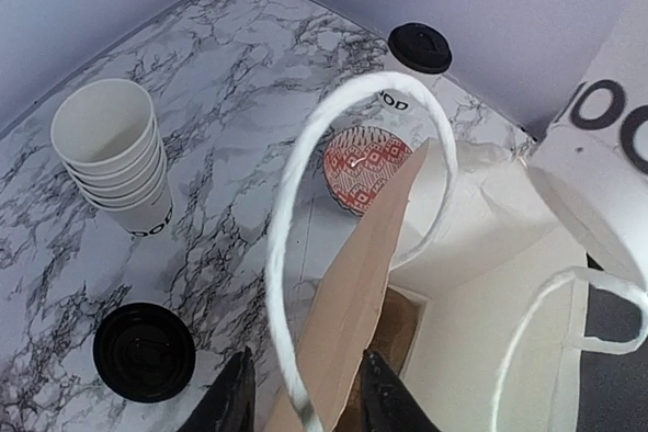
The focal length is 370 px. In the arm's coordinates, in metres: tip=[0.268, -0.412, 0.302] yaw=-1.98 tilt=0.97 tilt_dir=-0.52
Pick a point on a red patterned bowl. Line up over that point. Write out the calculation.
Red patterned bowl: at (364, 157)
Where the gripper would land: (263, 370)
Offset right in the image ≈ 0.117 m
Offset up in the image ≈ 0.252 m
Image right, in the arm's axes = (cos(yaw), sin(yaw)) = (cos(-1.98), sin(-1.98)) = (-0.398, -0.917)
Image up, in the arm's axes = (-sin(yaw), cos(yaw)) = (0.917, -0.398)
Move = offset right × image right + offset up × image up = 0.117 × (-0.398, -0.917) + 0.252 × (0.917, -0.398) = (0.185, -0.208) m
Goal = tip + move = (0.268, -0.412) + (0.185, -0.208) = (0.453, -0.620) m
Distance to move = √(0.185² + (-0.208)²) = 0.278 m
Lined up before the move (within 0.02 m)? 0.278 ≥ 0.02, so no
